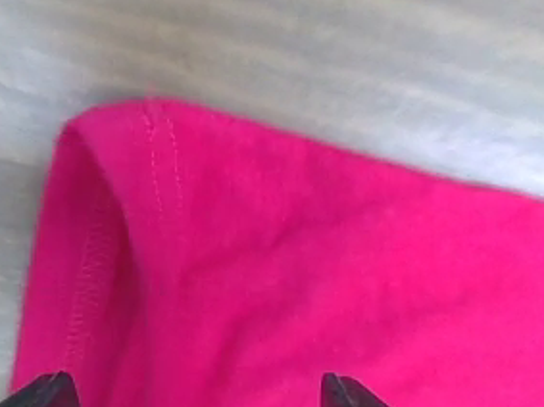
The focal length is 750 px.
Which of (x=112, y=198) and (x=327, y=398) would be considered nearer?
(x=327, y=398)

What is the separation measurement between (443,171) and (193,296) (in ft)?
0.248

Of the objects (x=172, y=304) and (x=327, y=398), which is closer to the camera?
(x=327, y=398)

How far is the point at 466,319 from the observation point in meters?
0.215

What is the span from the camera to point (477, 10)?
0.669 ft

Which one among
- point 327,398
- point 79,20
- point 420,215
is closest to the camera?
point 327,398

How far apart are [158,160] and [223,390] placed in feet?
0.215

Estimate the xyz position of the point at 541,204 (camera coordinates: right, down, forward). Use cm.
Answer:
(7.5, 0.1, 21.5)

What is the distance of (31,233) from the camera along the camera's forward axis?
193mm

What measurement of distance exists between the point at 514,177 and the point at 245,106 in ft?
0.254

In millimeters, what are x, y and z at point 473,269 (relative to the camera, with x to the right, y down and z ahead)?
(56, 19, 213)

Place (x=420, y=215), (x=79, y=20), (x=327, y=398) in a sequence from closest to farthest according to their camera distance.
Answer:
(x=327, y=398)
(x=79, y=20)
(x=420, y=215)

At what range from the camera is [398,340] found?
0.212 m

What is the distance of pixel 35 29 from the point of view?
0.608 feet

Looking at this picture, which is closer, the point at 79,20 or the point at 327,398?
the point at 327,398

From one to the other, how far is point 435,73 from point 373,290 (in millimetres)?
59

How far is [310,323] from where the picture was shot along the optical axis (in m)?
0.205

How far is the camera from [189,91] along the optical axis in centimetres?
19.4

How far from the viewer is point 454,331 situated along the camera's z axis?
21.5 cm

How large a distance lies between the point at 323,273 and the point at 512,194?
5.7 centimetres

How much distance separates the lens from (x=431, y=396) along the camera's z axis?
0.217 metres

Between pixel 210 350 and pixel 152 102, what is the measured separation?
0.067m

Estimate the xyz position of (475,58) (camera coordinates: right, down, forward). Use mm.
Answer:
(53, -37, 206)
